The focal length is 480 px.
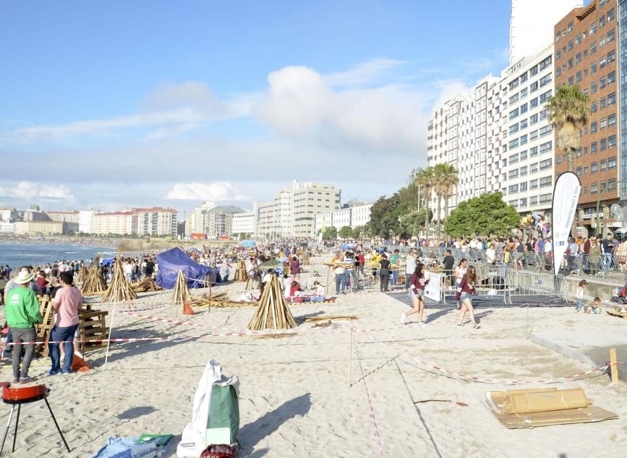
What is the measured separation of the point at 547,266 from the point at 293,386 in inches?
648

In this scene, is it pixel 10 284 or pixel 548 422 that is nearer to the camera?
pixel 548 422

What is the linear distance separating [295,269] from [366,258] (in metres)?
19.0

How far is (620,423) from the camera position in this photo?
6652mm

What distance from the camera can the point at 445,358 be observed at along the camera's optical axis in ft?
34.5

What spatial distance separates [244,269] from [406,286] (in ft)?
44.1

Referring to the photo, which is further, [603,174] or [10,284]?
[603,174]

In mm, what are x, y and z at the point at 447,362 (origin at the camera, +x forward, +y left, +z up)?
(10195, -2828, -2807)

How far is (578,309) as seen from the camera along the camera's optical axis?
15578mm

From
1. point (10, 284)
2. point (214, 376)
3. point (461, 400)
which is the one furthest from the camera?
point (10, 284)

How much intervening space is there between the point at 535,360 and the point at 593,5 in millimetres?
55483

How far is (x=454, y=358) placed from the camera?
10461mm

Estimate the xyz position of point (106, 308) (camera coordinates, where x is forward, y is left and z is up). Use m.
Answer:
(19.12, 8.18, -3.14)

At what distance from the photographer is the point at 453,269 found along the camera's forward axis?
68.1 ft

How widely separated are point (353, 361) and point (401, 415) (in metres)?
3.06

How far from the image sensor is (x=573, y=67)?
5456cm

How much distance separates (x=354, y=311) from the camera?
17000mm

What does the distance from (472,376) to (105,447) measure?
6439 mm

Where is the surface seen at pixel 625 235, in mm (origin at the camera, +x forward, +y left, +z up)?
(40562, -26181, -521)

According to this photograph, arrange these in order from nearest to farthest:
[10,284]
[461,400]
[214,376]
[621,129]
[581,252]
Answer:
1. [214,376]
2. [461,400]
3. [10,284]
4. [581,252]
5. [621,129]

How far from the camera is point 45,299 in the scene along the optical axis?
1117 centimetres

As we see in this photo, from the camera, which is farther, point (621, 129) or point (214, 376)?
point (621, 129)

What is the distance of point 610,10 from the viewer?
157ft
